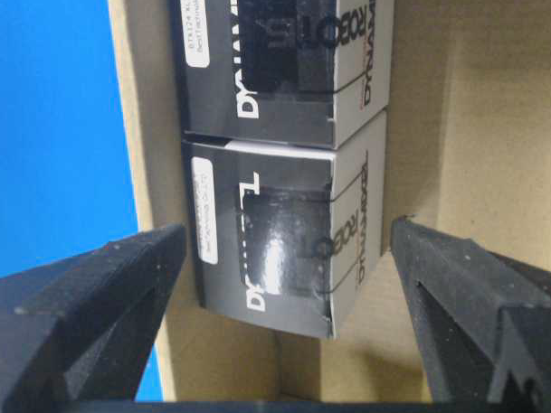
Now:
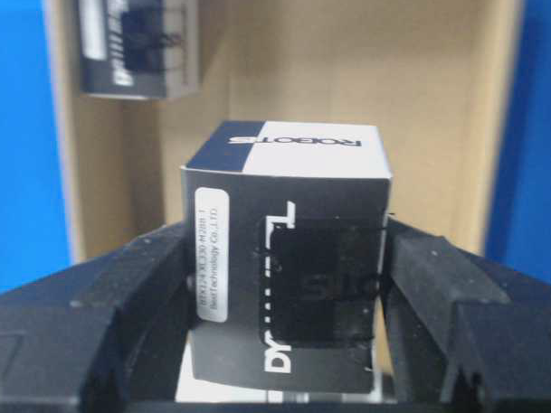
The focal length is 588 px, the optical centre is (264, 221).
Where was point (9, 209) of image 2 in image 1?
hidden
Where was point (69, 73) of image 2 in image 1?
[140, 103]
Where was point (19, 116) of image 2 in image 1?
[102, 137]
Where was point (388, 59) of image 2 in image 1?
out of view
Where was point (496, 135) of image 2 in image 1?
out of view
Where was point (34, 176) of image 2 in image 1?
[129, 224]
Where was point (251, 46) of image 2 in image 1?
[500, 20]
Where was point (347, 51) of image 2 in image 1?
out of view
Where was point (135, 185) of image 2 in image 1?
hidden
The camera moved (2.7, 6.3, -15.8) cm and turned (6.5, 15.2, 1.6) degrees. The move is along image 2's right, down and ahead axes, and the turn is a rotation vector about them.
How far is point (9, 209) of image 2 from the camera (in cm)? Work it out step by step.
Match in image 1: hidden, so can't triangulate
Estimated depth ≈ 41.1 cm
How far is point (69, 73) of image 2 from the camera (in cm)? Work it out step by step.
Match in image 1: (140, 103)
Lens distortion: small
With the camera's turn undone = (140, 103) rotated by (-6.5, -15.2, -1.6) degrees = (-36, 169)
Shift in x = -36 − 69 = -105 px
Pixels from centre = -36 − 264 = -300 px
Depth = (focal length × move right − pixels from centre × move ahead) ÷ shift = (588 × 2.7 − (-300) × (-15.8)) ÷ (-105) = (1587.6 − 4740) ÷ (-105) = -3152.4 ÷ (-105) = 30.0 cm
